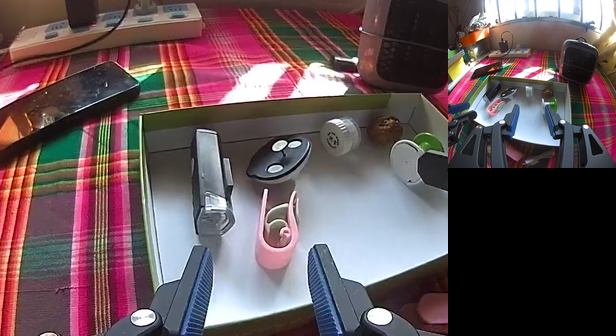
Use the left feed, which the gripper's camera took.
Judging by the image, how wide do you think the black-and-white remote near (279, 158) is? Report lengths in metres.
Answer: Around 0.039 metres, I'd say.
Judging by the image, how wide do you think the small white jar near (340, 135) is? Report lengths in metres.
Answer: Around 0.030 metres, I'd say.
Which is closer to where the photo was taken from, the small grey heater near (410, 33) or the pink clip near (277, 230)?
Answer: It looks like the pink clip is nearer.
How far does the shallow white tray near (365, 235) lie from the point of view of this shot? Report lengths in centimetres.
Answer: Approximately 19.8 centimetres.
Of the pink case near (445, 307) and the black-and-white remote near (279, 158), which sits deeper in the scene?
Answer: The black-and-white remote is more distant.
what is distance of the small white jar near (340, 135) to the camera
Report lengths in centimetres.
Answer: The small white jar near (340, 135) sits about 23.1 centimetres away.
